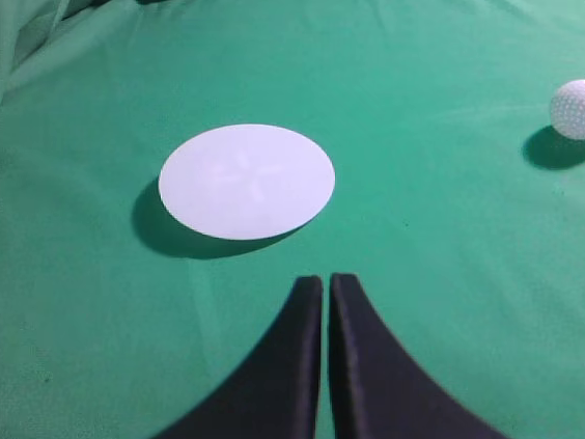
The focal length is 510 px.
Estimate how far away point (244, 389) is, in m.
0.073
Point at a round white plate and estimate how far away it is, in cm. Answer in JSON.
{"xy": [241, 182], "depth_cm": 34.6}
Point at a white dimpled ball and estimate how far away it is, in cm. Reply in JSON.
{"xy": [582, 104], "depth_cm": 32.9}
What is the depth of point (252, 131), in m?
0.388
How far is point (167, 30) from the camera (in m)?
0.584
